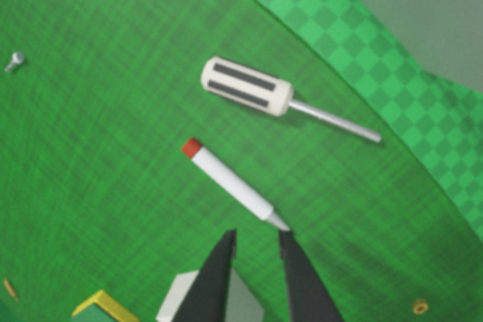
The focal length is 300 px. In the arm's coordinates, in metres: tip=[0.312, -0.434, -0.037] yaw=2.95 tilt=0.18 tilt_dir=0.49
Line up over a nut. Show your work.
Nut: pixel (419, 306)
Going straight down, the gripper lands at: (271, 175)
Offset right in the image ≈ 0.138 m
Offset up in the image ≈ -0.122 m
Image right, in the arm's axes = (cos(yaw), sin(yaw)) = (cos(2.95), sin(2.95)) = (-0.982, 0.190)
Image up, in the arm's axes = (-sin(yaw), cos(yaw)) = (-0.190, -0.982)
Move = offset right × image right + offset up × image up = 0.138 × (-0.982, 0.190) + (-0.122) × (-0.190, -0.982) = (-0.112, 0.146) m
New position = tip + move = (0.312, -0.434) + (-0.112, 0.146) = (0.200, -0.288) m
Distance to move = √((-0.112)² + 0.146²) = 0.184 m
Lined up before the move (within 0.02 m)? 0.184 ≥ 0.02, so no
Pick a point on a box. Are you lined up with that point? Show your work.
Box: pixel (238, 315)
Going straight down, the gripper lands at: (271, 175)
Offset right in the image ≈ -0.019 m
Offset up in the image ≈ -0.106 m
Image right, in the arm's axes = (cos(yaw), sin(yaw)) = (cos(2.95), sin(2.95)) = (-0.982, 0.190)
Image up, in the arm's axes = (-sin(yaw), cos(yaw)) = (-0.190, -0.982)
Move = offset right × image right + offset up × image up = -0.019 × (-0.982, 0.190) + (-0.106) × (-0.190, -0.982) = (0.039, 0.100) m
New position = tip + move = (0.312, -0.434) + (0.039, 0.100) = (0.351, -0.334) m
Distance to move = √(0.039² + 0.100²) = 0.107 m
Lined up (within 0.02 m)? 0.107 ≥ 0.02, so no
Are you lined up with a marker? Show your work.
Marker: pixel (232, 183)
Going straight down, the gripper lands at: (271, 175)
Offset right in the image ≈ -0.023 m
Offset up in the image ≈ -0.001 m
Image right, in the arm's axes = (cos(yaw), sin(yaw)) = (cos(2.95), sin(2.95)) = (-0.982, 0.190)
Image up, in the arm's axes = (-sin(yaw), cos(yaw)) = (-0.190, -0.982)
Move = offset right × image right + offset up × image up = -0.023 × (-0.982, 0.190) + (-0.001) × (-0.190, -0.982) = (0.023, -0.003) m
New position = tip + move = (0.312, -0.434) + (0.023, -0.003) = (0.335, -0.437) m
Distance to move = √(0.023² + (-0.003)²) = 0.023 m
Lined up (within 0.02 m)? 0.023 ≥ 0.02, so no
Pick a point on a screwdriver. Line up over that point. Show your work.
Screwdriver: pixel (265, 93)
Going straight down, the gripper lands at: (271, 175)
Offset right in the image ≈ -0.003 m
Offset up in the image ≈ 0.057 m
Image right, in the arm's axes = (cos(yaw), sin(yaw)) = (cos(2.95), sin(2.95)) = (-0.982, 0.190)
Image up, in the arm's axes = (-sin(yaw), cos(yaw)) = (-0.190, -0.982)
Move = offset right × image right + offset up × image up = -0.003 × (-0.982, 0.190) + 0.057 × (-0.190, -0.982) = (-0.008, -0.057) m
New position = tip + move = (0.312, -0.434) + (-0.008, -0.057) = (0.304, -0.491) m
Distance to move = √((-0.008)² + (-0.057)²) = 0.058 m
Lined up before the move (within 0.02 m)? 0.058 ≥ 0.02, so no
